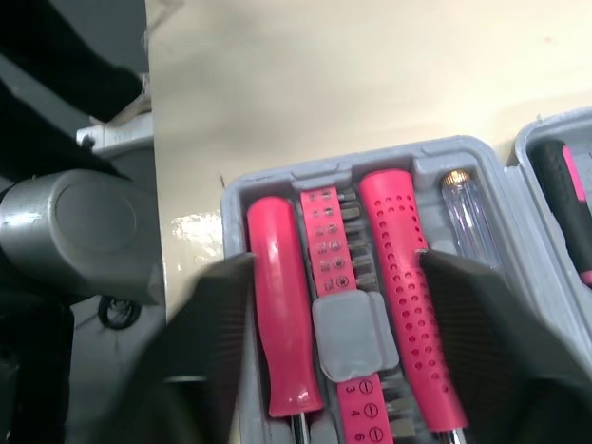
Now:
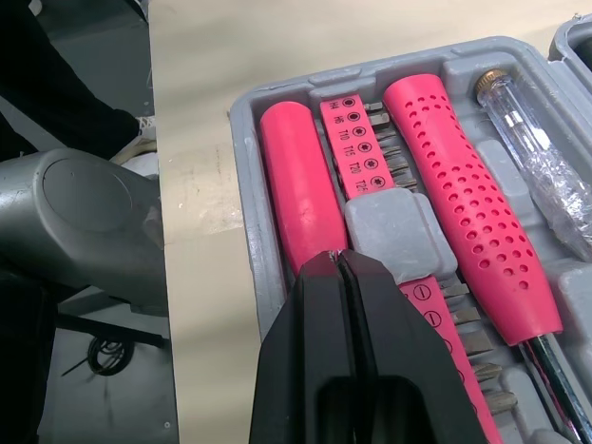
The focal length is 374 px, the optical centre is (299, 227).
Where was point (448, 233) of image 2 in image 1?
[395, 331]
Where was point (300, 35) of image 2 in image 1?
[291, 95]
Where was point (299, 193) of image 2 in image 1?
[275, 291]
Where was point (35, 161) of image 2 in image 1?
[48, 187]
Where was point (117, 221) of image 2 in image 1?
[123, 239]
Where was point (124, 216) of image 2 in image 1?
[130, 233]
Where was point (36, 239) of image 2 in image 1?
[53, 263]
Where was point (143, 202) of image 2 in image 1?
[146, 219]
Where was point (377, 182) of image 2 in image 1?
[342, 281]
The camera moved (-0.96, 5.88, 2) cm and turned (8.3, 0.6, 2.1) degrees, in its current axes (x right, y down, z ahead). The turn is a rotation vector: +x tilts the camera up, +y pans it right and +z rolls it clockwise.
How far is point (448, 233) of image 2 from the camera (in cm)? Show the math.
Match in image 1: (395, 331)
Lens distortion: small
With the camera's turn undone = (395, 331) rotated by (-8.3, -0.6, -2.1) degrees = (401, 388)
Shift in y = 388 − 233 = 155 px
Pixels from centre = 388 − 227 = 161 px
Depth = (focal length × move down − pixels from centre × move ahead) ÷ shift = (374 × 5.88 − 161 × 2) ÷ 155 = (2199.12 − 322) ÷ 155 = 1877.12 ÷ 155 = 12.1 cm
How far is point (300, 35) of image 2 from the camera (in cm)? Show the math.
Match in image 1: (291, 95)
Lens distortion: small
With the camera's turn undone = (291, 95) rotated by (-8.3, -0.6, -2.1) degrees = (284, 154)
Shift in y = 154 − 35 = 119 px
Pixels from centre = 154 − 227 = -73 px
Depth = (focal length × move down − pixels from centre × move ahead) ÷ shift = (374 × 5.88 − (-73) × 2) ÷ 119 = (2199.12 − (-146)) ÷ 119 = 2345.12 ÷ 119 = 19.7 cm
